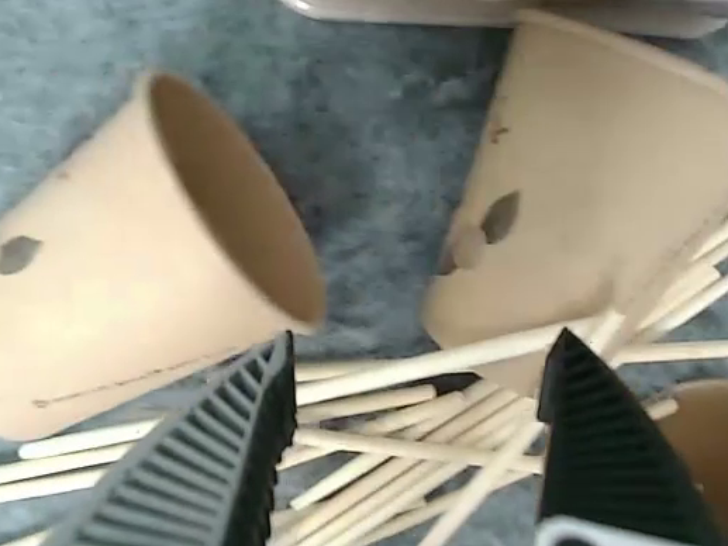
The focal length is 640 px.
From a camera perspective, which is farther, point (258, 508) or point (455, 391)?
point (455, 391)

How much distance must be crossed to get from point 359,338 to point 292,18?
0.096 meters

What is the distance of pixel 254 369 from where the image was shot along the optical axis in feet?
0.388

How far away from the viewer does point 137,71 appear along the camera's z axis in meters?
0.169

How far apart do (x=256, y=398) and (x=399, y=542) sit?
0.150 m

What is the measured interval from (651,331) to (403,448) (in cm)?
8.5

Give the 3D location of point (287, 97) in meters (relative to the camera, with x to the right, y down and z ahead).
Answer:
(-0.021, -0.048, 0.177)

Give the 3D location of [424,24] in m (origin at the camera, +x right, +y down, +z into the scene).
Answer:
(0.016, -0.066, 0.172)

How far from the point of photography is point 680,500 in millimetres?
86

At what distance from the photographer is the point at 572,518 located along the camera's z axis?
0.083 metres

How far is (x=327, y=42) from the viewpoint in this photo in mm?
172

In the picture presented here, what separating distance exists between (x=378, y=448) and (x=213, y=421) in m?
0.111

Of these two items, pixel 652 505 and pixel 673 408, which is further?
pixel 673 408

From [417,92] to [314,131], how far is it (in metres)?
0.031

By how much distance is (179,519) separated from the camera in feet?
0.275

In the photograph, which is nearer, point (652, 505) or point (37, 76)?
point (652, 505)

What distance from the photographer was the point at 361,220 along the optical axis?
19.0cm

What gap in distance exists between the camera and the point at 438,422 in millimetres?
208

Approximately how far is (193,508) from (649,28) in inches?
6.53

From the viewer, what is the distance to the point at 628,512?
0.084 meters

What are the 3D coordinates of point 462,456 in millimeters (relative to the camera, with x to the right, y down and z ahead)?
(32, 60, 210)
